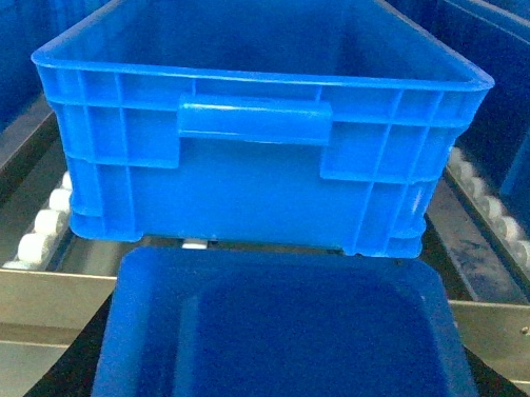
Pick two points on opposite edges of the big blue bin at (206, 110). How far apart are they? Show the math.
Actual size ≈ 28.9 cm
Opposite edges: (49, 101), (467, 125)
Size in the image = √((467 - 49)² + (125 - 101)²) = 419 px
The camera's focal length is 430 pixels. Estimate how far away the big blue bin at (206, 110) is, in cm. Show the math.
Distance = focal length × actual size / size in the image = 430 × 28.9 / 419 = 29.7 cm
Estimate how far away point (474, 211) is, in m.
0.466
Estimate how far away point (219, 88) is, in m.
0.279
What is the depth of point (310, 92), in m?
0.274
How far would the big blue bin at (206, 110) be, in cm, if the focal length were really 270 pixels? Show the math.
Distance = focal length × actual size / size in the image = 270 × 28.9 / 419 = 18.6 cm
